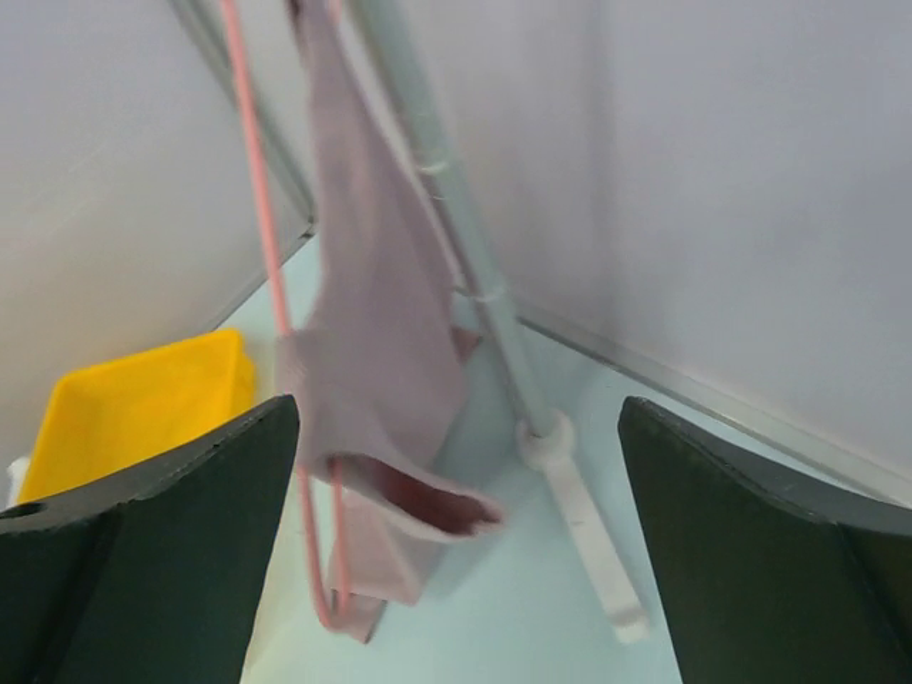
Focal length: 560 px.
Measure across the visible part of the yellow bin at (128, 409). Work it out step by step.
Real size: about 25.3 cm
Opposite edges: (36, 444), (250, 361)
Size in the image = sqrt((250 - 36)^2 + (444 - 361)^2) = 230 px
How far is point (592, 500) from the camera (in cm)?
50.1
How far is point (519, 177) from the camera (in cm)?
49.6
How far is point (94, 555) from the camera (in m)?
0.07
